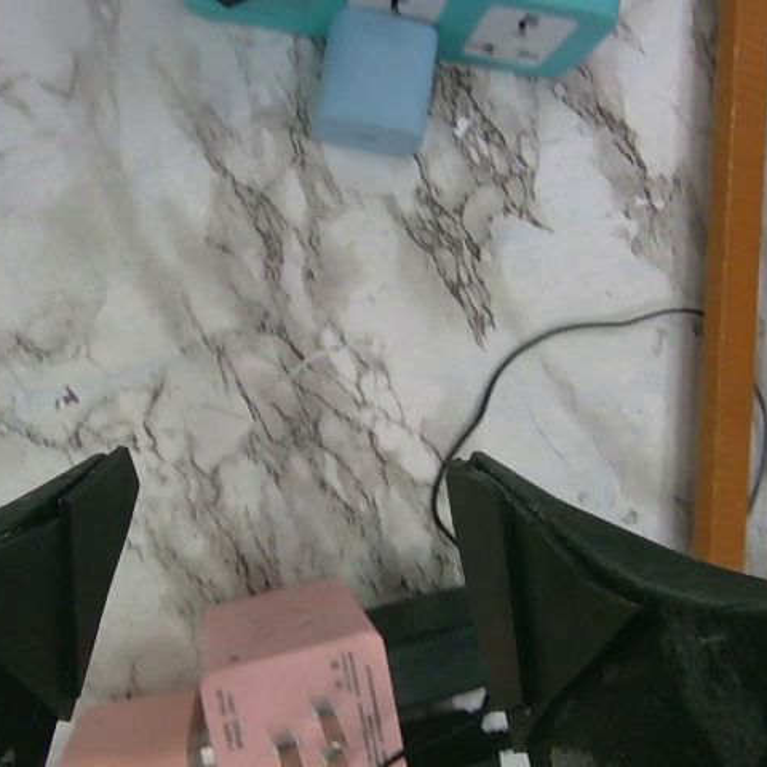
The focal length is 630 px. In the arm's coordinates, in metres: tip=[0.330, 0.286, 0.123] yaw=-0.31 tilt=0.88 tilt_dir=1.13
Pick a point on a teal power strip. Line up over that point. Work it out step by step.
Teal power strip: pixel (540, 39)
Where the gripper would land: (264, 437)
Error right in the picture ≈ 0.106 m
Error up in the picture ≈ 0.152 m
Picture right, in the arm's axes = (cos(yaw), sin(yaw)) = (cos(-0.31), sin(-0.31)) = (0.952, -0.305)
Picture up, in the arm's axes = (-sin(yaw), cos(yaw)) = (0.305, 0.952)
Move = error right × picture right + error up × picture up = 0.106 × (0.952, -0.305) + 0.152 × (0.305, 0.952) = (0.147, 0.112) m
Goal = tip + move = (0.330, 0.286) + (0.147, 0.112) = (0.477, 0.398) m
Length of the move = √(0.147² + 0.112²) = 0.185 m
Already lined up (within 0.02 m)? 0.185 ≥ 0.02, so no
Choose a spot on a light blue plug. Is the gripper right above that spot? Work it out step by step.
Light blue plug: pixel (381, 55)
Where the gripper would land: (264, 437)
Error right in the picture ≈ 0.042 m
Error up in the picture ≈ 0.142 m
Picture right, in the arm's axes = (cos(yaw), sin(yaw)) = (cos(-0.31), sin(-0.31)) = (0.952, -0.305)
Picture up, in the arm's axes = (-sin(yaw), cos(yaw)) = (0.305, 0.952)
Move = error right × picture right + error up × picture up = 0.042 × (0.952, -0.305) + 0.142 × (0.305, 0.952) = (0.083, 0.122) m
Goal = tip + move = (0.330, 0.286) + (0.083, 0.122) = (0.413, 0.408) m
Length of the move = √(0.083² + 0.122²) = 0.148 m
Lined up (within 0.02 m)? 0.148 ≥ 0.02, so no
